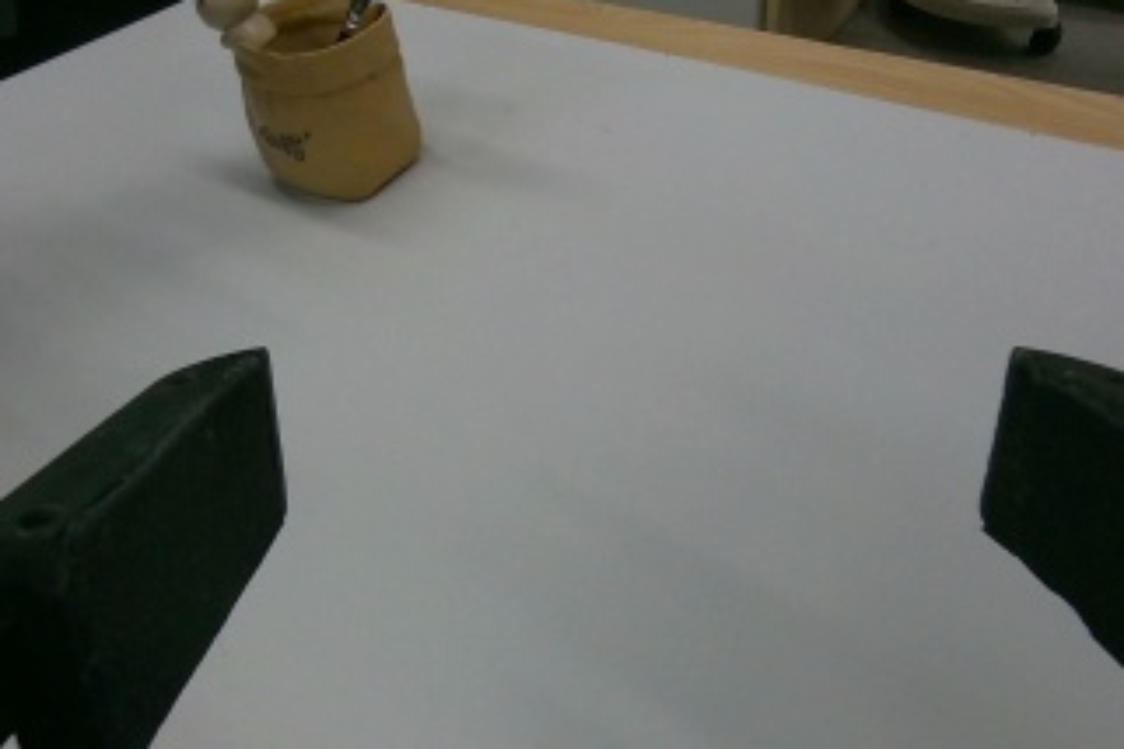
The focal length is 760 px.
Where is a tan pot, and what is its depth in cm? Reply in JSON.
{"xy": [330, 106], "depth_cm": 34.0}
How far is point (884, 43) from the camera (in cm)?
173.7
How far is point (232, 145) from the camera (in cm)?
42.7
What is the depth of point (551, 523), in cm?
23.4
